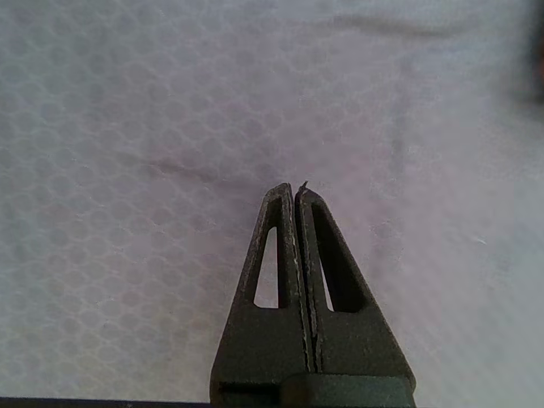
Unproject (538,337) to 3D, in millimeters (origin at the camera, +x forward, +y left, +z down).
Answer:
(200, -145, 73)

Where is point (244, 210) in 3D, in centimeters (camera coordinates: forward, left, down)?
(14.1, 1.1, 0.3)

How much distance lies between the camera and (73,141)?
4.95 inches

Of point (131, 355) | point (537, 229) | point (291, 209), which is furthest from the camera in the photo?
point (537, 229)

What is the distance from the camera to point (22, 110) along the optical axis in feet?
0.401

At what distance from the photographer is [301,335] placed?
76 millimetres

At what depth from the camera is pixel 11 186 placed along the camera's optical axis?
12.4cm

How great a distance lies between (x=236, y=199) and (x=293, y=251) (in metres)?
0.050

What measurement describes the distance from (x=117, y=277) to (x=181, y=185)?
0.138ft

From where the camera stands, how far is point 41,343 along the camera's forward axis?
13.2 centimetres

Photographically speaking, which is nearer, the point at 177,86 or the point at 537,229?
the point at 177,86

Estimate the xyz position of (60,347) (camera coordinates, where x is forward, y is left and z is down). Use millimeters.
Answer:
(134, 80, 54)

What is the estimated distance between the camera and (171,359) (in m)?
0.146

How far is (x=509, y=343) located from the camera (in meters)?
0.196

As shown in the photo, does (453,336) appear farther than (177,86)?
Yes

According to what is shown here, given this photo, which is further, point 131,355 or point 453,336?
point 453,336

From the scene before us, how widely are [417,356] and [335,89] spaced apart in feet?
0.436

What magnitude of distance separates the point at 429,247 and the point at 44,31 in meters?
0.173

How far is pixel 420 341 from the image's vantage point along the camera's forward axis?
0.178 meters

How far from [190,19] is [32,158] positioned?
7.3 centimetres

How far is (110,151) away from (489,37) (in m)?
0.156

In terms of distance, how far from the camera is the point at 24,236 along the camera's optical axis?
126 mm

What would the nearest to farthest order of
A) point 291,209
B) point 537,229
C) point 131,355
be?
point 291,209 → point 131,355 → point 537,229
